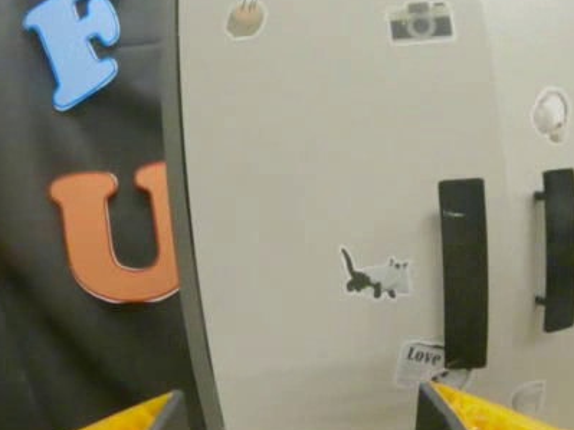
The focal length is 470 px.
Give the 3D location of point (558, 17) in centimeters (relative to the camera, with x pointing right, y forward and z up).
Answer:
(23.8, 31.6, 19.3)

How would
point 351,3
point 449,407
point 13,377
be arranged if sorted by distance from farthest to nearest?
1. point 13,377
2. point 351,3
3. point 449,407

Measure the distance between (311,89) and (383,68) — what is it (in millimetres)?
59

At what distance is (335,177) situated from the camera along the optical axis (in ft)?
1.11

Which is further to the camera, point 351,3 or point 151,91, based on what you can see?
point 151,91

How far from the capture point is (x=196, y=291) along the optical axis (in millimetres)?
352

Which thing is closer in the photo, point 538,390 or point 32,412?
point 538,390

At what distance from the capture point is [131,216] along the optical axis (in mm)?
855

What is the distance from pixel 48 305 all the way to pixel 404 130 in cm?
83.5

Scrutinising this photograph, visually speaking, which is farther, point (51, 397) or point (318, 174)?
point (51, 397)

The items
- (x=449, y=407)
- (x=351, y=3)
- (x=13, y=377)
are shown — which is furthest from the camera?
(x=13, y=377)

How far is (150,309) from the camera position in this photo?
2.854 ft

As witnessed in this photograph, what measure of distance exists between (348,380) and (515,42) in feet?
1.14

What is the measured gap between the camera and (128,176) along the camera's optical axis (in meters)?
0.85

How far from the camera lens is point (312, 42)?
332 mm

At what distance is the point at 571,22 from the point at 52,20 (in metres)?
0.93

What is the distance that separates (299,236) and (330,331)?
0.291 feet

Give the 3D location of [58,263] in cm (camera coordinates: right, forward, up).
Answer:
(-46.3, 84.6, -11.8)

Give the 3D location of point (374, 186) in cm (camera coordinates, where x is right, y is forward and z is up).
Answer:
(6.6, 33.8, 2.4)

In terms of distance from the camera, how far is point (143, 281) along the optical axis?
2.831ft

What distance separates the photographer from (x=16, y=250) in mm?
832

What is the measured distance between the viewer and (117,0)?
79.8cm

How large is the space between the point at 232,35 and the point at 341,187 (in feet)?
0.53
